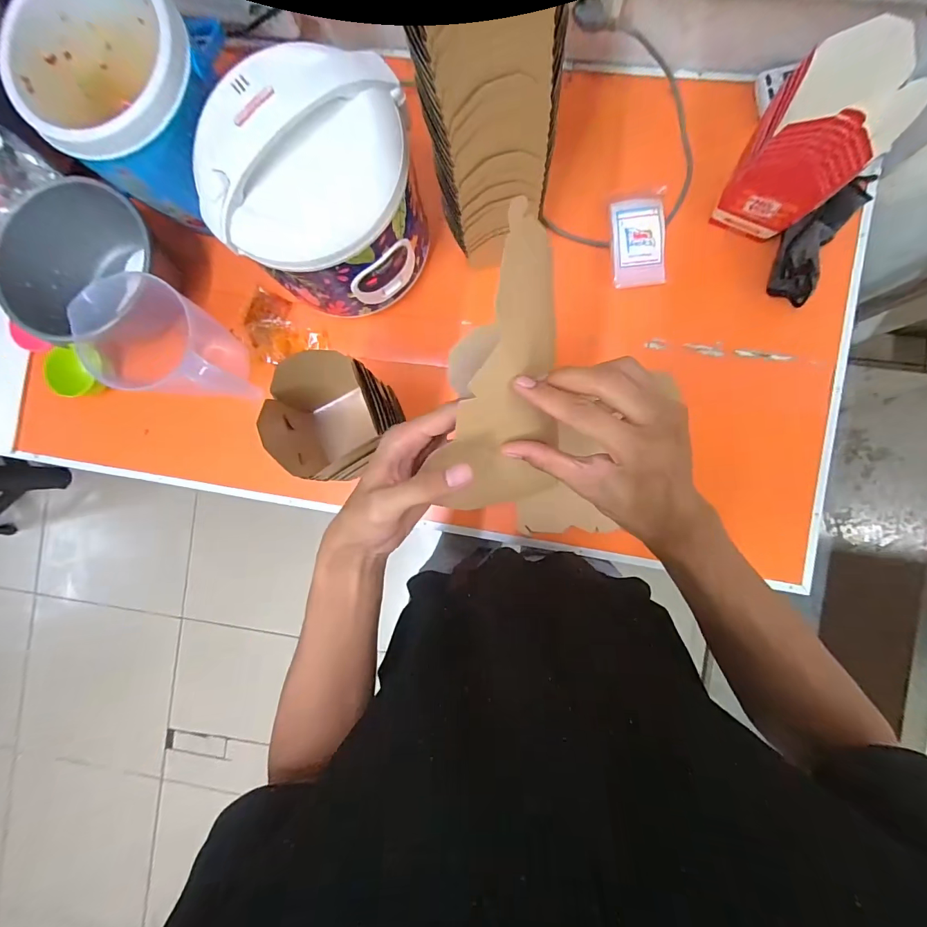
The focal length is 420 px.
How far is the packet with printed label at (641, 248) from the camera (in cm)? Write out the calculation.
Endpoints: (637, 197), (639, 286)
Actual span ≈ 13.4 cm
Span in the image = sqrt((639 - 637)^2 + (286 - 197)^2) = 89 px
Distance from the camera = focal length * actual span / span in the image = 420 * 13.4 / 89 = 63.2 cm
